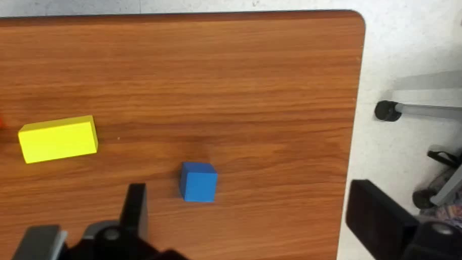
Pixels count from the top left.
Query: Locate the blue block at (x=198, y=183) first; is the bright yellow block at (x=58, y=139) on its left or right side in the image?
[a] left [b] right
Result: [a]
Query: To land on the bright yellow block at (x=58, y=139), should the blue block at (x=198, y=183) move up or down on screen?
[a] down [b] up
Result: [b]
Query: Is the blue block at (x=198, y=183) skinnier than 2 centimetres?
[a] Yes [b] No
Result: [b]
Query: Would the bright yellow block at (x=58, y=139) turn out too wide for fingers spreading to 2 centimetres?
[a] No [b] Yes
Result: [b]
